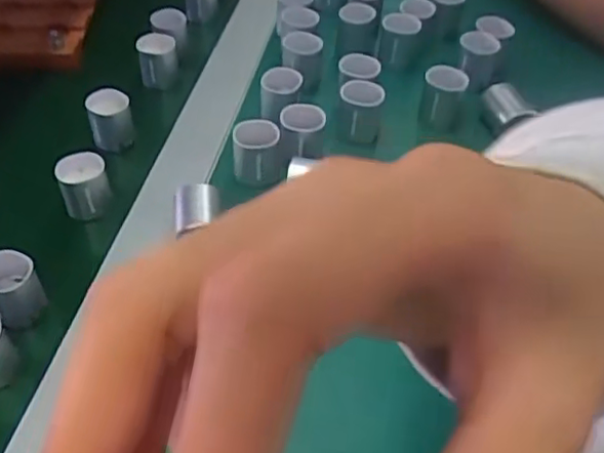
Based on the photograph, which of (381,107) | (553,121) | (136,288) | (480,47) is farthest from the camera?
(480,47)

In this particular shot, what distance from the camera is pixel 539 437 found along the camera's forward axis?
0.398ft

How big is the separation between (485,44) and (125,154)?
288 mm

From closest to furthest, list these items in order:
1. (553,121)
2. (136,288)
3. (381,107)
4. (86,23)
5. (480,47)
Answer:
(136,288), (553,121), (381,107), (480,47), (86,23)

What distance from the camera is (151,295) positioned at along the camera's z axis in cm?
11.0

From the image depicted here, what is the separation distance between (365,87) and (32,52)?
28.9cm

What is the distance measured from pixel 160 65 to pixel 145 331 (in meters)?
0.444

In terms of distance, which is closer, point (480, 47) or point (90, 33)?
point (480, 47)

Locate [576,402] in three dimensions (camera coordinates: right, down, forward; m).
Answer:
(0.051, 0.033, 0.125)

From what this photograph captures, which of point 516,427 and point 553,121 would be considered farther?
point 553,121

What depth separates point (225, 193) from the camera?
44.7 cm

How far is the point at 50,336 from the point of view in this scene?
391 mm

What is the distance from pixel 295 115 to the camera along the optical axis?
17.37 inches

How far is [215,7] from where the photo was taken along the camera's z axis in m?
0.615

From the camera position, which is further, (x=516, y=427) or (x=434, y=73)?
(x=434, y=73)

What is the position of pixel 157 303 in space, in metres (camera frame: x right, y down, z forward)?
(-0.024, 0.013, 0.110)

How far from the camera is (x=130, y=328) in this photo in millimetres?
109

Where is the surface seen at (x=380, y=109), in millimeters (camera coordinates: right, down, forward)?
(55, -82, 462)

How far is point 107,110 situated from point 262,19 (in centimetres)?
19.9

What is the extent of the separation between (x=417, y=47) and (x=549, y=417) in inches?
18.22

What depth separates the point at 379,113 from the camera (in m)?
0.463

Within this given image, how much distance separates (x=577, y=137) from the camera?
204 mm

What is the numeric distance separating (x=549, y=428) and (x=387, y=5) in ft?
1.800
